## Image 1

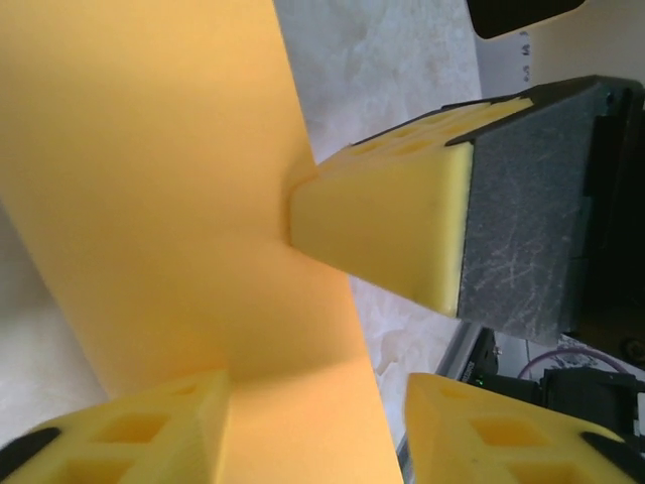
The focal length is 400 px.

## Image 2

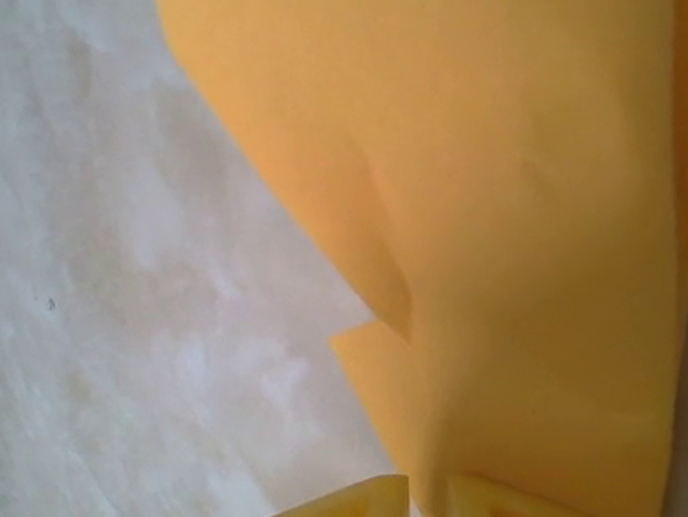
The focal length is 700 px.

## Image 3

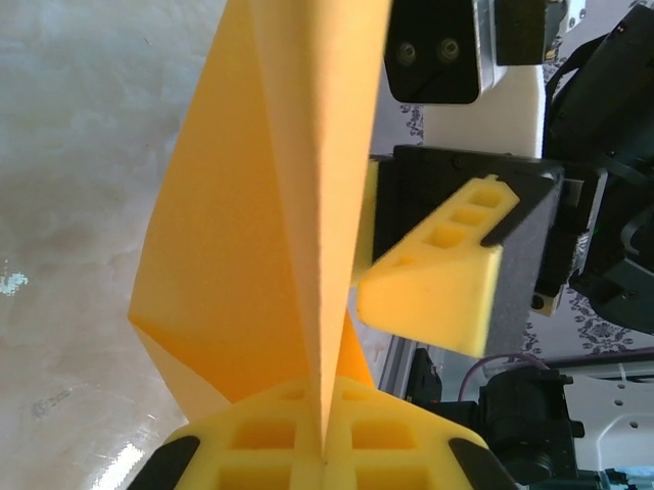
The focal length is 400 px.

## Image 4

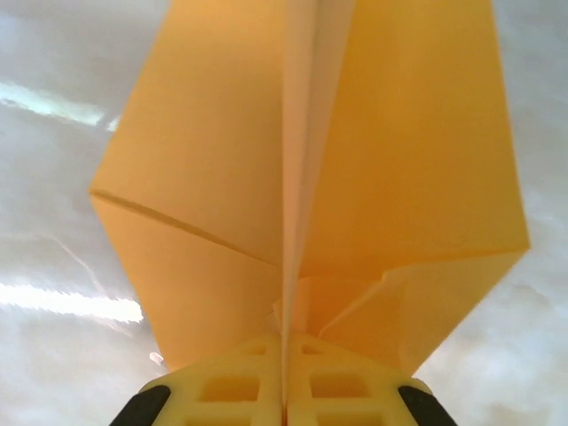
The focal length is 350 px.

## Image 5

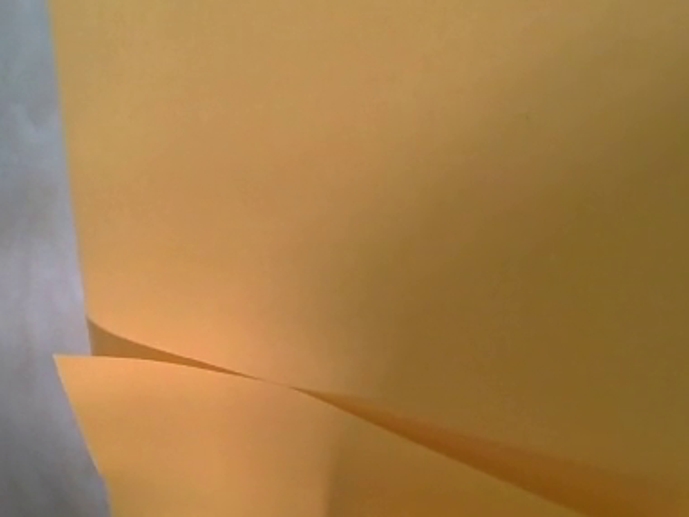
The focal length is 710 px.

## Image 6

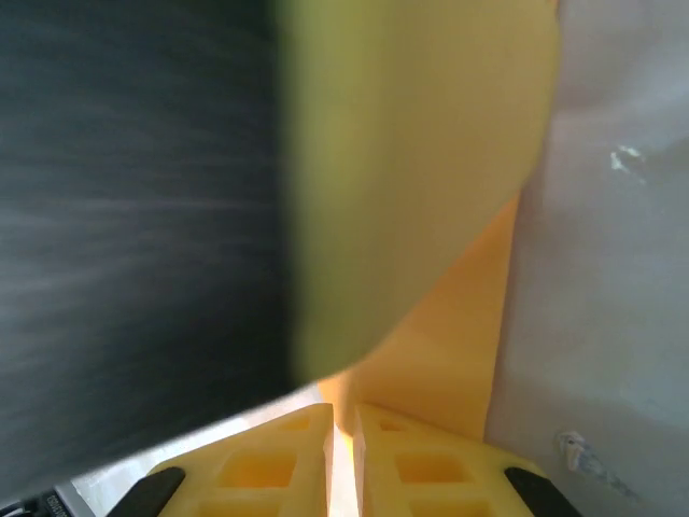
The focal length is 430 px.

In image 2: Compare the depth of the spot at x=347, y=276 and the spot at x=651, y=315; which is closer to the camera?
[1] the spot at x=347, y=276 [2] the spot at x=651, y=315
2
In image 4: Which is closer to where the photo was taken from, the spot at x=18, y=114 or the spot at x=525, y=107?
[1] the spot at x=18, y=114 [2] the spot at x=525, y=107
1
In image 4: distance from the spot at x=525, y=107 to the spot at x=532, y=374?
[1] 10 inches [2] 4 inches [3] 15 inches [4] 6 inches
2
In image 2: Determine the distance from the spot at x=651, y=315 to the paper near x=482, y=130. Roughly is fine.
1 inch
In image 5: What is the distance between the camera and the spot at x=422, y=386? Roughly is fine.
3 inches
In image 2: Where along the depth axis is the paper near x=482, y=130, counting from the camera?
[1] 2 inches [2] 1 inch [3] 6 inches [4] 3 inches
4
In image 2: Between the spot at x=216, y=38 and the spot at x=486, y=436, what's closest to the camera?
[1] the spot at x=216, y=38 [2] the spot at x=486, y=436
2
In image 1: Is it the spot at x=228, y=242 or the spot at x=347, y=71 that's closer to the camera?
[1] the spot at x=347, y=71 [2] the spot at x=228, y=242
2
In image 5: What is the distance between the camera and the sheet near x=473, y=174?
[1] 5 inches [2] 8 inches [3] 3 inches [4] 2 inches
3
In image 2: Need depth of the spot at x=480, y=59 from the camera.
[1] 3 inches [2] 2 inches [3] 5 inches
1
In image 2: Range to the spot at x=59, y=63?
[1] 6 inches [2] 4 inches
1
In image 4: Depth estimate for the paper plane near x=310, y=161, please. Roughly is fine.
4 inches
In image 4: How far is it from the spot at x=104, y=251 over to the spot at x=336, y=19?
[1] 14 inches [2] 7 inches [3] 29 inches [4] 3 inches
4
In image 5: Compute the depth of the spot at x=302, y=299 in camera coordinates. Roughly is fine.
3 inches
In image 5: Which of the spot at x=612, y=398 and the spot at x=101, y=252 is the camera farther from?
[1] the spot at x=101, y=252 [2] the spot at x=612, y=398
1
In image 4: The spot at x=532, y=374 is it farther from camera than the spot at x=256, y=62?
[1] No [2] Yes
2
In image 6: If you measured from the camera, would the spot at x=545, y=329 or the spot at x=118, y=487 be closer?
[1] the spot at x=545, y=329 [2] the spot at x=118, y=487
1
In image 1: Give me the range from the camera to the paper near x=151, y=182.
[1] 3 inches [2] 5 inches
1
